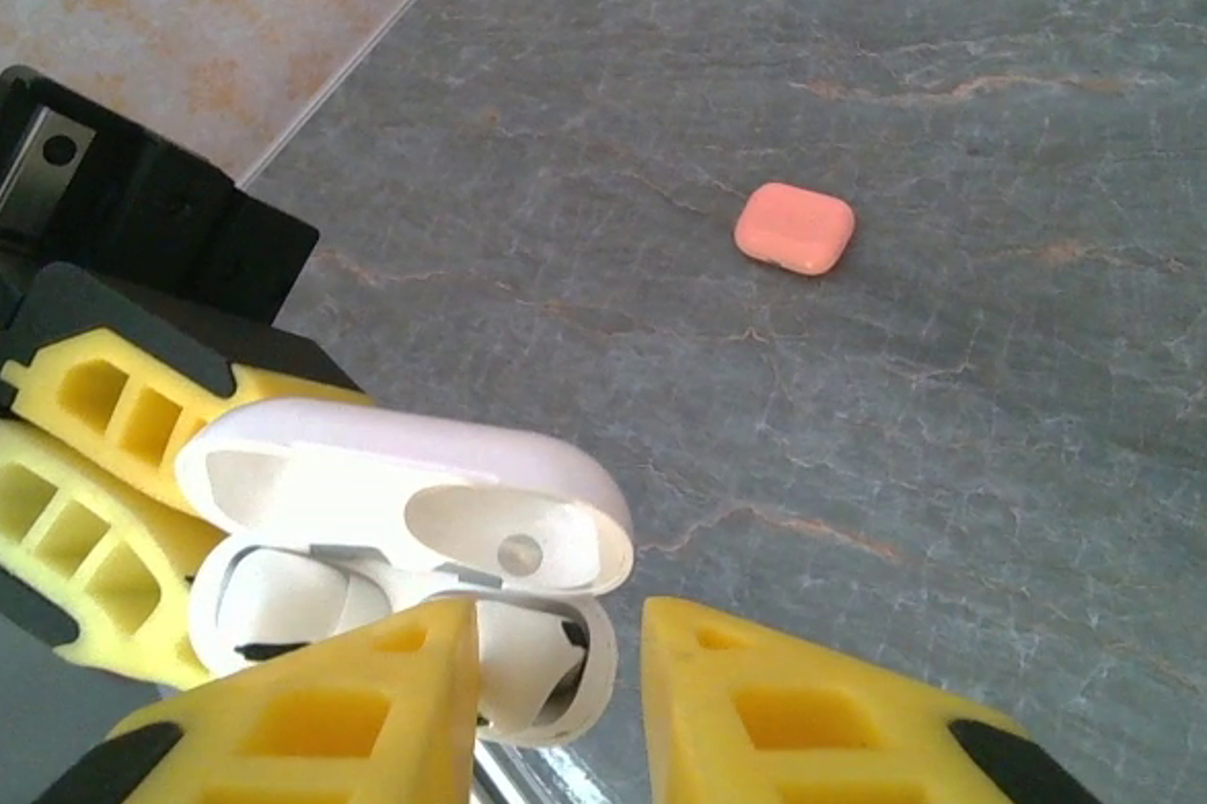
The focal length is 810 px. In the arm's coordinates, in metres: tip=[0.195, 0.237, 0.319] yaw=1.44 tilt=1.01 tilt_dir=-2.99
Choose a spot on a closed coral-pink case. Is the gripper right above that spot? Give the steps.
Closed coral-pink case: at (792, 229)
Going straight down, the gripper lands at: (599, 647)
Gap right in the image ~ 0.010 m
Gap up in the image ~ 0.239 m
Image right, in the arm's axes = (cos(yaw), sin(yaw)) = (cos(1.44), sin(1.44)) = (0.130, 0.991)
Image up, in the arm's axes = (-sin(yaw), cos(yaw)) = (-0.991, 0.130)
Move = gap right * image right + gap up * image up = 0.010 * (0.130, 0.991) + 0.239 * (-0.991, 0.130) = (-0.236, 0.041) m
New position = tip + move = (0.195, 0.237) + (-0.236, 0.041) = (-0.041, 0.278) m
Length of the move = sqrt((-0.236)**2 + 0.041**2) = 0.240 m
Lined up (within 0.02 m)? 0.240 >= 0.02, so no
